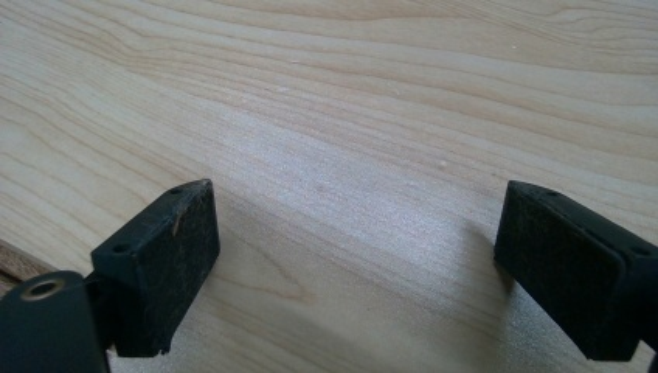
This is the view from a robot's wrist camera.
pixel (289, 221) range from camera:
11 centimetres
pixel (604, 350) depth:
6 centimetres
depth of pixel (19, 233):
10 centimetres
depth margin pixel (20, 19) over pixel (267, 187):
4 centimetres
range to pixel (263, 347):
9 centimetres
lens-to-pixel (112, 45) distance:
14 centimetres
